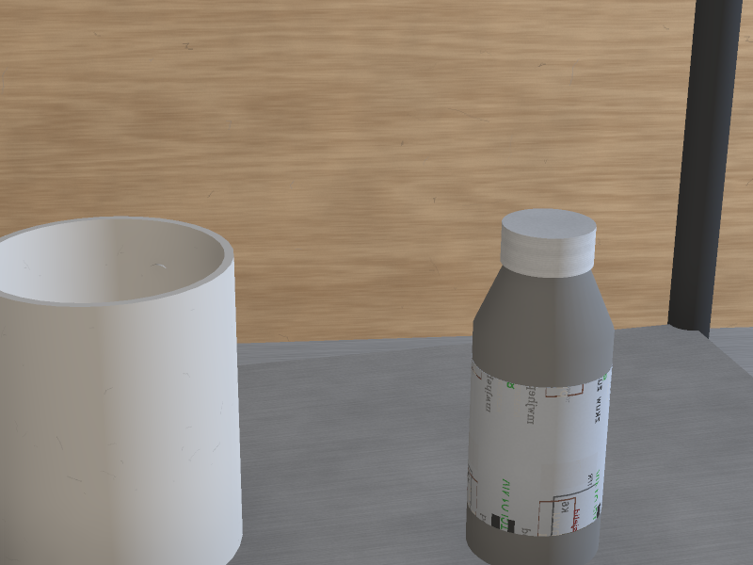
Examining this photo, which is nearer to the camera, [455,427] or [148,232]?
[148,232]

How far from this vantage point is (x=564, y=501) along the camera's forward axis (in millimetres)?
462

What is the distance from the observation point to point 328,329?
1020 mm

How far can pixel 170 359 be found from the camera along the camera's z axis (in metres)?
0.431

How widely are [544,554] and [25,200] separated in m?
0.595

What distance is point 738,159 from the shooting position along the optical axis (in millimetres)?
1004

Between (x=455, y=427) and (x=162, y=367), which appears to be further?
(x=455, y=427)

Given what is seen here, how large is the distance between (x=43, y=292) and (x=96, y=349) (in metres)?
0.077

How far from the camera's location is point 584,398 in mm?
451

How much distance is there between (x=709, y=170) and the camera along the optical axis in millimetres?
638

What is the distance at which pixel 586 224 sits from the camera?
45.0cm

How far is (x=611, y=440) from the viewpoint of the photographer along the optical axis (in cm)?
56.2

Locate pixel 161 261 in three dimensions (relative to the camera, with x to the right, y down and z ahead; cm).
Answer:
(-7.5, -0.7, 49.4)

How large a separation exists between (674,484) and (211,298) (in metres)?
0.199

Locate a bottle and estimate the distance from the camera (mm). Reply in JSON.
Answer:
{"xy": [539, 396], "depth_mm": 448}

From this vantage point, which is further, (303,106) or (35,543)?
(303,106)

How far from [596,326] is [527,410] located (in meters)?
0.034

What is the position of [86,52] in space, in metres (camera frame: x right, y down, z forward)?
(-0.192, -0.152, 0.932)
